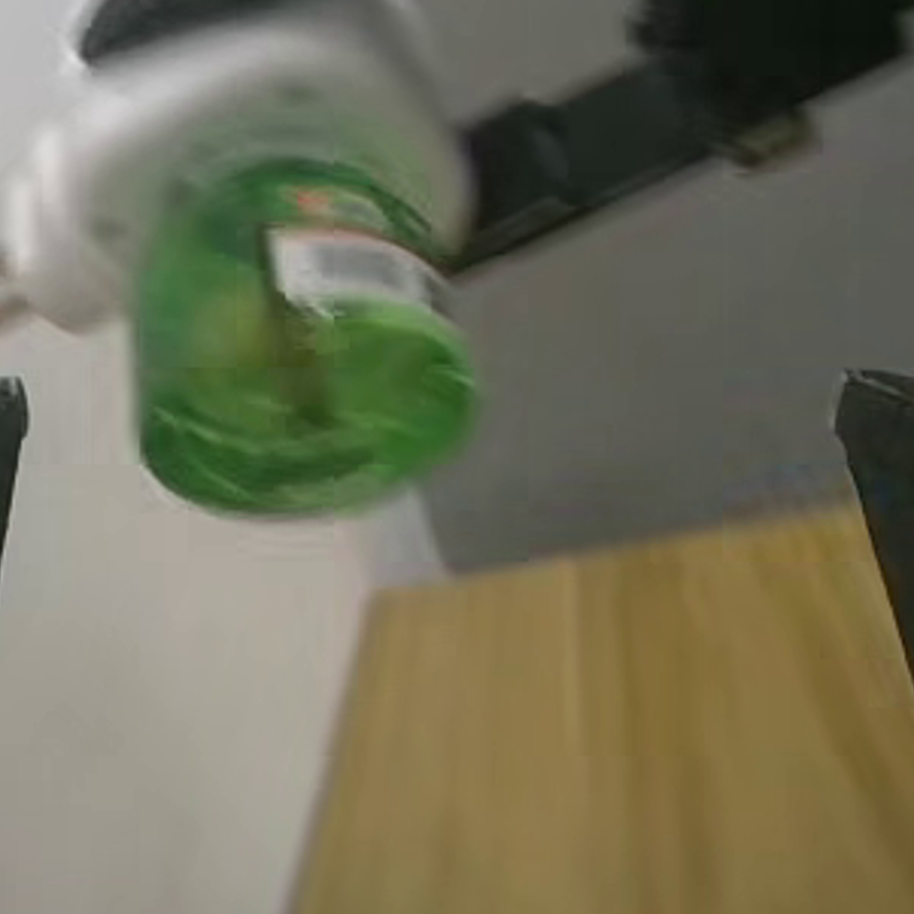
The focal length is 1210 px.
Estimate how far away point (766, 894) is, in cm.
36.3
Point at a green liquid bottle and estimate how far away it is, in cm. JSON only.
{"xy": [305, 362], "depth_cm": 12.4}
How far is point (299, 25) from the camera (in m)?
0.147
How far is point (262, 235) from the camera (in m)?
0.130
